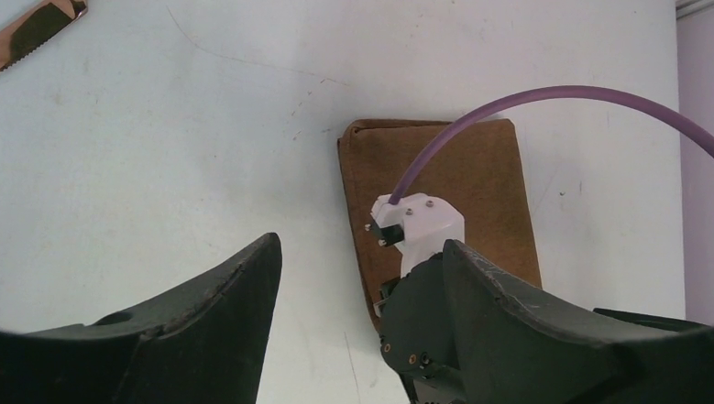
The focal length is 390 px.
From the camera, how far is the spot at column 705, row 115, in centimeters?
73.7 centimeters
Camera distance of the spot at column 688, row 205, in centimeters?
72.3 centimeters
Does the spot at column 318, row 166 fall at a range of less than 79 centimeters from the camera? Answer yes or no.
yes
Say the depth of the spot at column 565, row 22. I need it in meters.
0.575 meters
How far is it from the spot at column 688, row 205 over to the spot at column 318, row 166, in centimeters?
75.1 centimeters
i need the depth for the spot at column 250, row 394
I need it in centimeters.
11.3 centimeters
